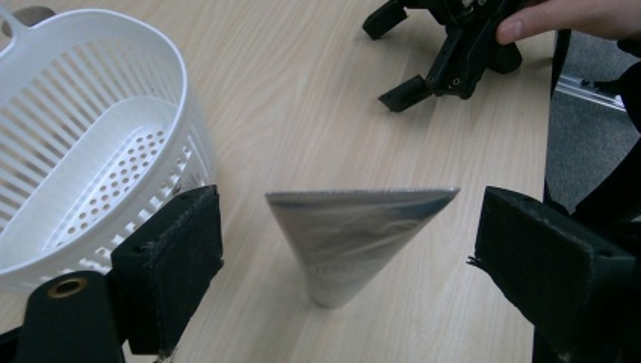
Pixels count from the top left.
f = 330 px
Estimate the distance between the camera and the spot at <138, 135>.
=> 272 millimeters
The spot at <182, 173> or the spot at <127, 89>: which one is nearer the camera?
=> the spot at <182, 173>
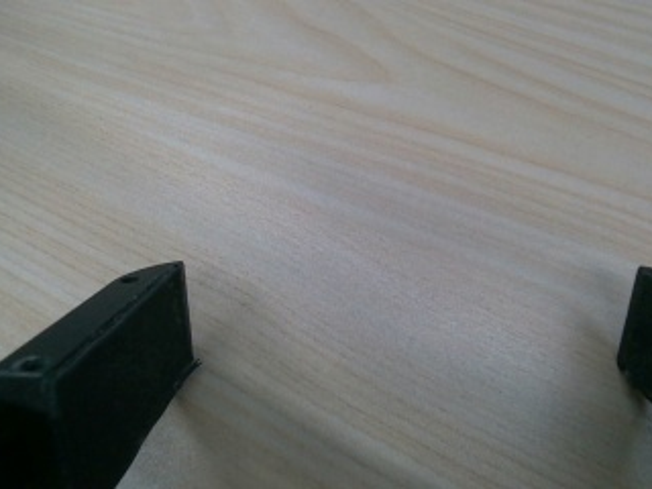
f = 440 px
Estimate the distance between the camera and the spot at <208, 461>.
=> 92 millimeters
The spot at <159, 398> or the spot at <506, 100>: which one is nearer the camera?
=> the spot at <159, 398>
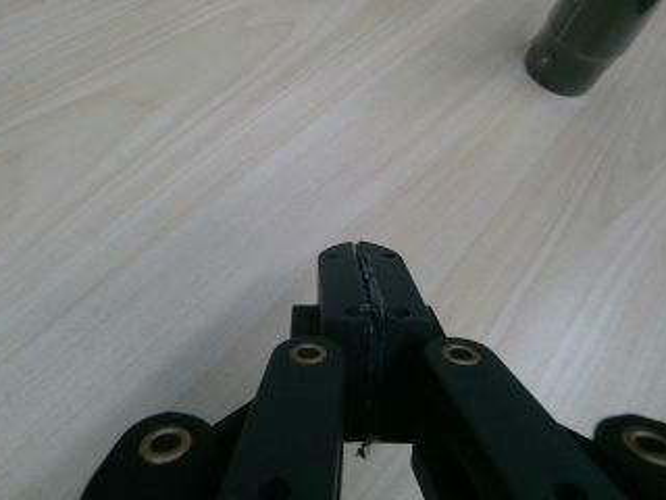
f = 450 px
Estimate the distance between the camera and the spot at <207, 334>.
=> 143 millimeters
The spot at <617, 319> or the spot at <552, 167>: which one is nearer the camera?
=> the spot at <617, 319>
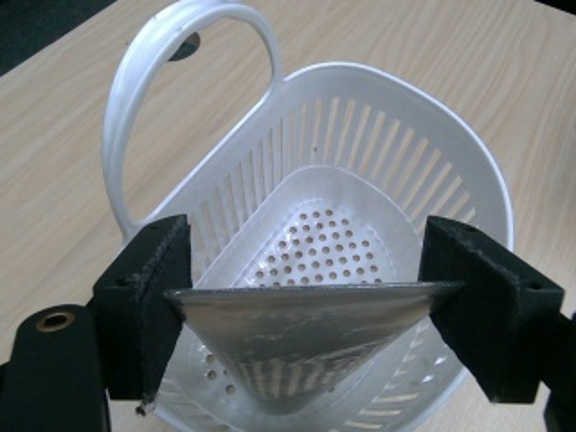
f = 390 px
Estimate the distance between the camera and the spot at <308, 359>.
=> 91 millimeters
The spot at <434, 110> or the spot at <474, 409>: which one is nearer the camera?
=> the spot at <434, 110>
